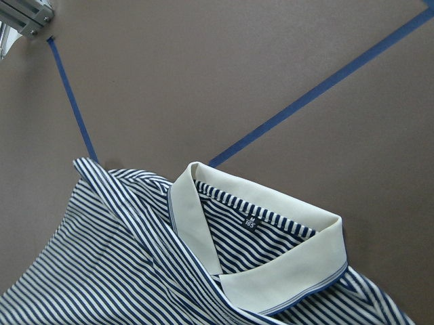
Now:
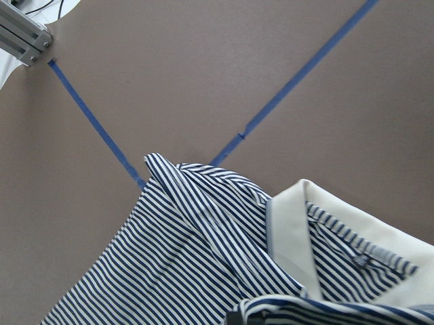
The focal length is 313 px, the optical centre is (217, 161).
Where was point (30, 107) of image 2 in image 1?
[26, 83]
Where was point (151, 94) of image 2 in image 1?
[131, 100]
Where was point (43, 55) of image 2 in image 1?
[44, 30]
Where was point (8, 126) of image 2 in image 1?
[7, 97]
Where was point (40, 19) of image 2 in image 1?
out of view
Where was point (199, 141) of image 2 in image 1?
[163, 164]
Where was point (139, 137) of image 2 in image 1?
[112, 143]
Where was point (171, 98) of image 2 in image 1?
[147, 110]
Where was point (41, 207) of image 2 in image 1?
[23, 187]
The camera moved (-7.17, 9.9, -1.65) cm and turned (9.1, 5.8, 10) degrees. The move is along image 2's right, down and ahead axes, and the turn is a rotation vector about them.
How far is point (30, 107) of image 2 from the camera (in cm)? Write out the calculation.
In image 1: (26, 83)
Lens distortion: small
Without the rotation = (26, 83) rotated by (-9.1, -5.8, -10) degrees = (-23, 169)
Disparity in y = 169 − 107 = 62 px
Pixels from centre = 169 − 161 = 8 px
Depth = (focal length × move down − pixels from centre × move ahead) ÷ disparity = (313 × 9.9 − 8 × (-1.65)) ÷ 62 = (3098.7 − (-13.2)) ÷ 62 = 3111.9 ÷ 62 = 50.2 cm
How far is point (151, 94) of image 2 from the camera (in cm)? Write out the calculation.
In image 1: (131, 100)
Lens distortion: small
Without the rotation = (131, 100) rotated by (-9.1, -5.8, -10) degrees = (92, 168)
Disparity in y = 168 − 94 = 74 px
Pixels from centre = 168 − 161 = 7 px
Depth = (focal length × move down − pixels from centre × move ahead) ÷ disparity = (313 × 9.9 − 7 × (-1.65)) ÷ 74 = (3098.7 − (-11.55)) ÷ 74 = 3110.25 ÷ 74 = 42.0 cm
